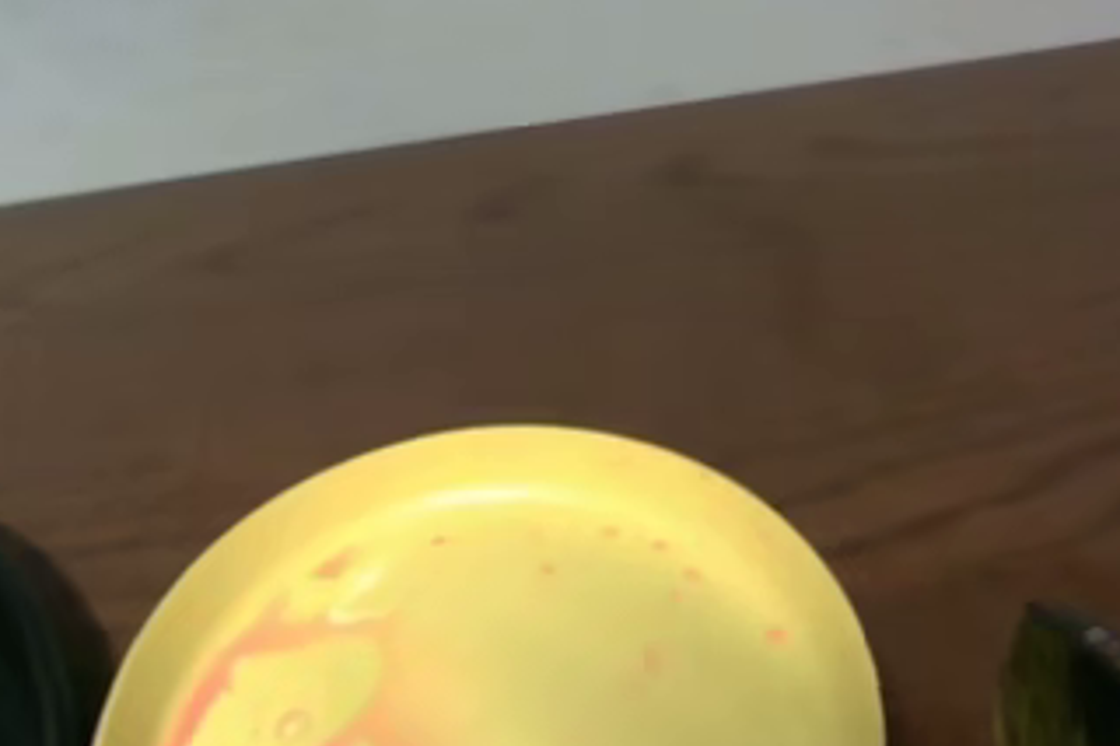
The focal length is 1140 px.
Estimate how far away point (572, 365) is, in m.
0.425
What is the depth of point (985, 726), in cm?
27.2
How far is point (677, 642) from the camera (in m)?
0.293
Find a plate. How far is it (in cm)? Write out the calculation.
Location: (498, 709)
Endpoints: (117, 682), (873, 682)
Apparent size = 873 - 117 = 756 px
True size ~ 18.7 cm
Depth = focal length * true size / apparent size = 1140 * 18.7 / 756 = 28.2 cm
